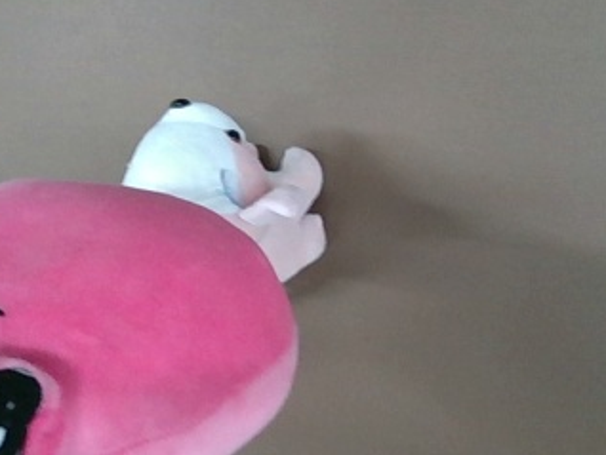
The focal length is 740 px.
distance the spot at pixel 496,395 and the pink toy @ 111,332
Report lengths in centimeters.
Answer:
40.2cm.
